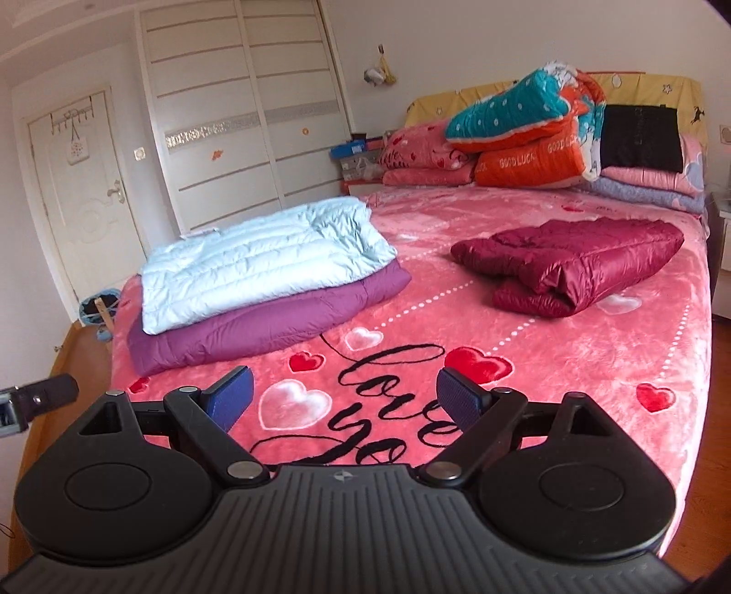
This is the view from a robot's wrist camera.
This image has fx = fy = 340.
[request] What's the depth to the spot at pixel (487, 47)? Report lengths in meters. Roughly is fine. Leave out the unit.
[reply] 1.4
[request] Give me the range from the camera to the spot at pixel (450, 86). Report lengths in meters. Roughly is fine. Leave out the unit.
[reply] 1.7
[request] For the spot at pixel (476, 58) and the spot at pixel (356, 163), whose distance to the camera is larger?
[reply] spot at pixel (356, 163)
